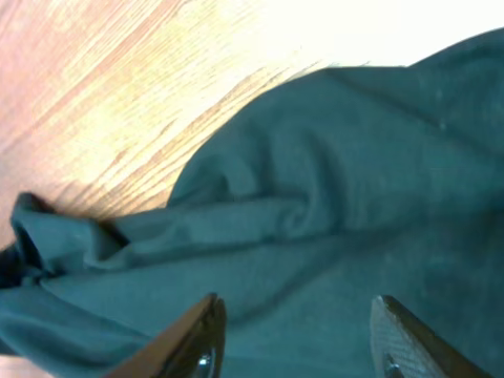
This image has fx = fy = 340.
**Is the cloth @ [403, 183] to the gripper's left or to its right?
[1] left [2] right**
2

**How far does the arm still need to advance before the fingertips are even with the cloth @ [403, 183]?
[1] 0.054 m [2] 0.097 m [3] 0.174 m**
2

